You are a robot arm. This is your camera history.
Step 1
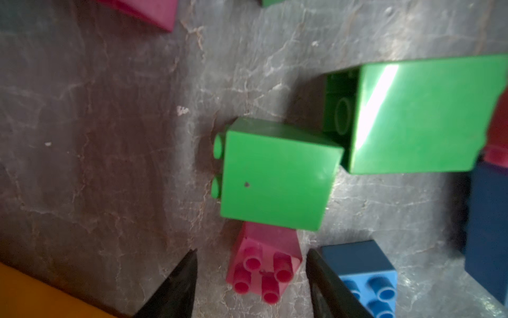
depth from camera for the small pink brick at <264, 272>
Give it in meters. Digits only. 0.092
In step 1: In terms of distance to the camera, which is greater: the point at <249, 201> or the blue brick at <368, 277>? blue brick at <368, 277>
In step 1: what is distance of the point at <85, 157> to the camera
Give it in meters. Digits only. 0.100
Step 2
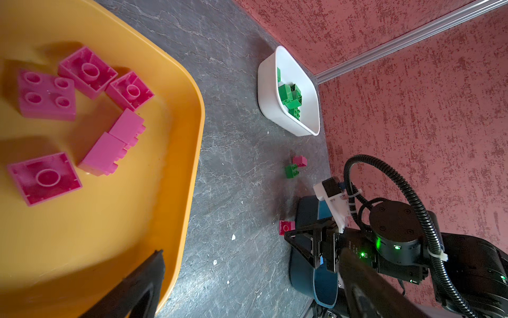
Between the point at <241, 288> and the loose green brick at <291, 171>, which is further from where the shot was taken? loose green brick at <291, 171>
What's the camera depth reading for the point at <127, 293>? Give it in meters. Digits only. 0.068
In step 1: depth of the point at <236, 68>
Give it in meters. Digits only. 0.080
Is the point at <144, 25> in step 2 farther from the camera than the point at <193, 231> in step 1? yep
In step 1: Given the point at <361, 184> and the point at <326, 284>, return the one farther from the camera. point at <361, 184>
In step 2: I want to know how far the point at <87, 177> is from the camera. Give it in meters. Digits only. 0.177
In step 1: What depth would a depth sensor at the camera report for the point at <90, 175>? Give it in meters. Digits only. 0.103
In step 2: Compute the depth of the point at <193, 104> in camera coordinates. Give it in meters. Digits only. 0.225
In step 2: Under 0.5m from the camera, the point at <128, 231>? yep
